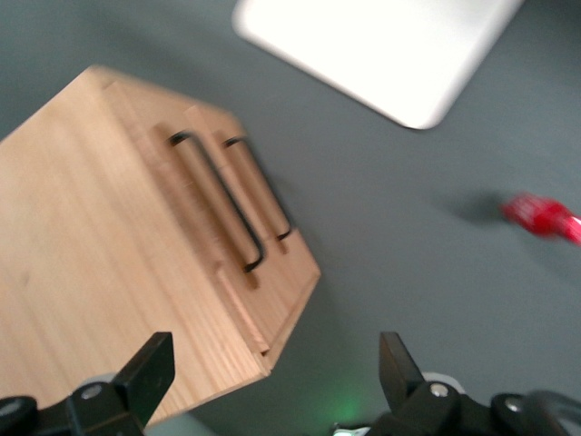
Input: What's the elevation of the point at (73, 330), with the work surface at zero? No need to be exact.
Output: approximately 33 centimetres
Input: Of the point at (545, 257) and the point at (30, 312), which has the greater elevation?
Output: the point at (30, 312)
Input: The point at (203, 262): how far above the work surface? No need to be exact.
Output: approximately 32 centimetres
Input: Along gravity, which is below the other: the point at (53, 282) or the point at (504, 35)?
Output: the point at (504, 35)
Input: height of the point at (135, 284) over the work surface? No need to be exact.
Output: approximately 33 centimetres
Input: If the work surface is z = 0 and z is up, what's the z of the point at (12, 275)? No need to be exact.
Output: approximately 32 centimetres
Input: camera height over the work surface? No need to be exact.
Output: approximately 62 centimetres
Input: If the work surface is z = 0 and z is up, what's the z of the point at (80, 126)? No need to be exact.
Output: approximately 32 centimetres
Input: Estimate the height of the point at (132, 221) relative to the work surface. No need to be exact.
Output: approximately 33 centimetres
